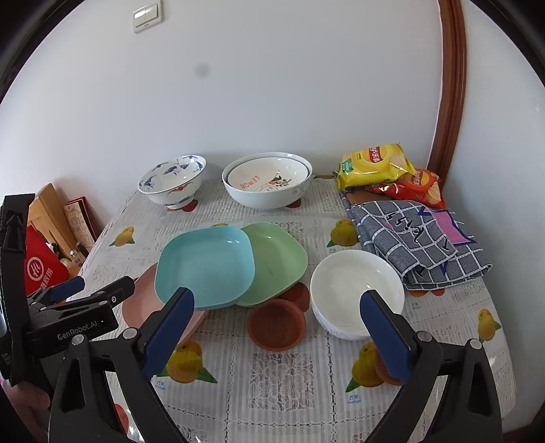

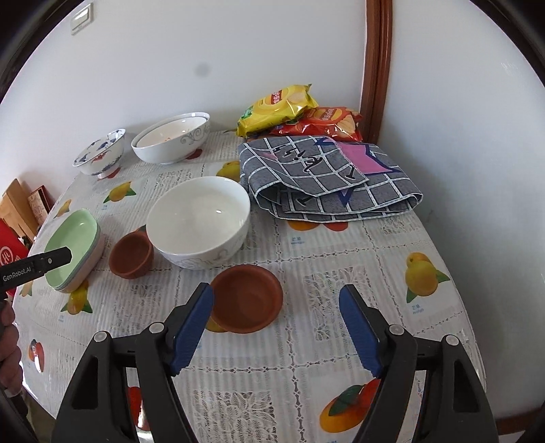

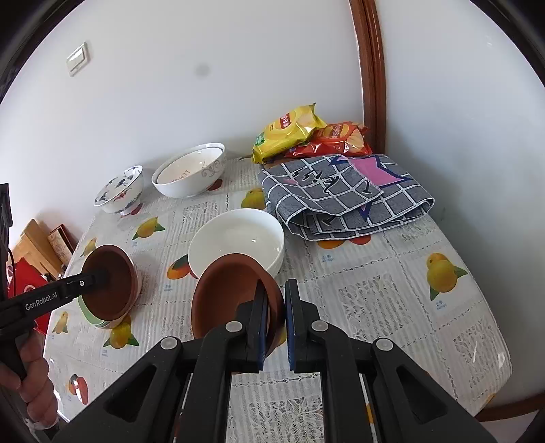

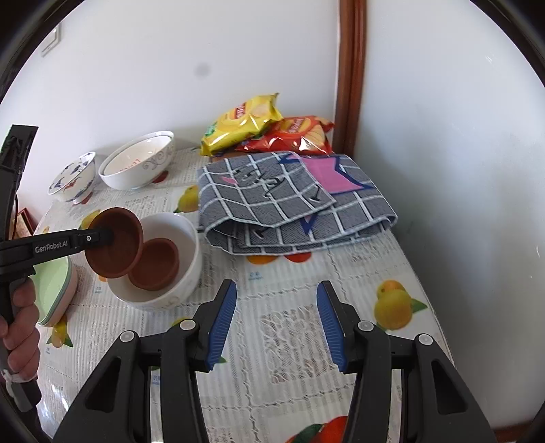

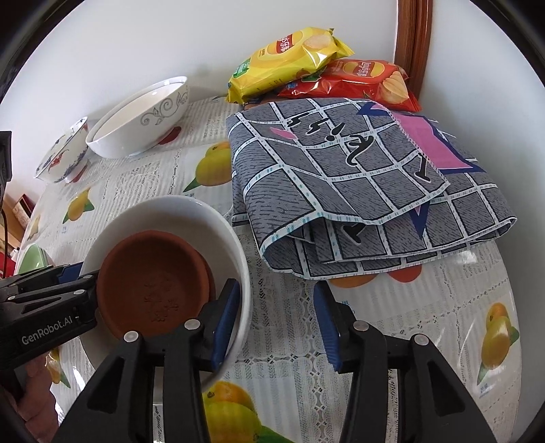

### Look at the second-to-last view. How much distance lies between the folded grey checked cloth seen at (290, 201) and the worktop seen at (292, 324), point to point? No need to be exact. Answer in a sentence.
Measured in 3D, the distance from the folded grey checked cloth seen at (290, 201) to the worktop seen at (292, 324) is 163 millimetres.

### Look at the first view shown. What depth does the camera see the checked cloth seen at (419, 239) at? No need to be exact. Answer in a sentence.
Judging by eye, the checked cloth seen at (419, 239) is 322 millimetres from the camera.

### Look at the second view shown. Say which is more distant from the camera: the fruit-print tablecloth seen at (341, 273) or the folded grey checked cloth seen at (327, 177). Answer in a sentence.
Of the fruit-print tablecloth seen at (341, 273) and the folded grey checked cloth seen at (327, 177), the camera is farther from the folded grey checked cloth.

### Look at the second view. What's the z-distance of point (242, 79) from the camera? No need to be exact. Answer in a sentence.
Seen from the camera, point (242, 79) lies at a depth of 435 millimetres.

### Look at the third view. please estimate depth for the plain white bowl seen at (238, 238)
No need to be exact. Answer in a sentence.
From the lens, the plain white bowl seen at (238, 238) is about 296 millimetres away.

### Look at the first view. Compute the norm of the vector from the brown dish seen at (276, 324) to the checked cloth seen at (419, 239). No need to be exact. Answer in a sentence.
The vector from the brown dish seen at (276, 324) to the checked cloth seen at (419, 239) has a length of 291 millimetres.

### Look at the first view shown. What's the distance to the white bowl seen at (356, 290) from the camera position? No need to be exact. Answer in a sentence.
The white bowl seen at (356, 290) lies at roughly 276 millimetres from the camera.

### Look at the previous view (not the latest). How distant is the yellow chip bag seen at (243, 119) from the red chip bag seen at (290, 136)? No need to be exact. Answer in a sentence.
A straight line from the red chip bag seen at (290, 136) to the yellow chip bag seen at (243, 119) would be 96 millimetres long.

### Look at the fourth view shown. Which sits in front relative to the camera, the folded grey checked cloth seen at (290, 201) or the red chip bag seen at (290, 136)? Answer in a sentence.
Of the red chip bag seen at (290, 136) and the folded grey checked cloth seen at (290, 201), the one nearer the lens is the folded grey checked cloth.

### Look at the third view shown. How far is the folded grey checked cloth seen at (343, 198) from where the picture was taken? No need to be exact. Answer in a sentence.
The distance from the camera to the folded grey checked cloth seen at (343, 198) is 320 millimetres.

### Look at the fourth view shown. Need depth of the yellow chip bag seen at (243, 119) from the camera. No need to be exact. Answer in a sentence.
The photo places the yellow chip bag seen at (243, 119) at a depth of 361 millimetres.

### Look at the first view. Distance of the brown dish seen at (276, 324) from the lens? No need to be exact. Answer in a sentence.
Judging by eye, the brown dish seen at (276, 324) is 253 millimetres from the camera.

